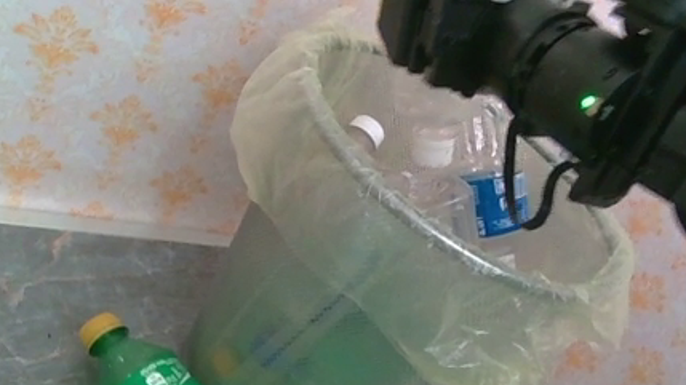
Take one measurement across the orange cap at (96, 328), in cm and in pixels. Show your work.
Real size ≈ 2.9 cm
Endpoints: (82, 339), (115, 315)
Apparent size = √((115 - 82)² + (339 - 315)²) = 41 px
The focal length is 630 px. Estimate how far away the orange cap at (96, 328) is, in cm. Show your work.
Distance = focal length · real size / apparent size = 630 · 2.9 / 41 = 44.6 cm
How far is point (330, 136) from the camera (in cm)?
34.4
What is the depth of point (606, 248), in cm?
45.3
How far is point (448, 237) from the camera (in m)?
0.329
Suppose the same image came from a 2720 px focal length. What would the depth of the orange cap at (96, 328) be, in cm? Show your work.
Distance = focal length · real size / apparent size = 2720 · 2.9 / 41 = 192.4 cm
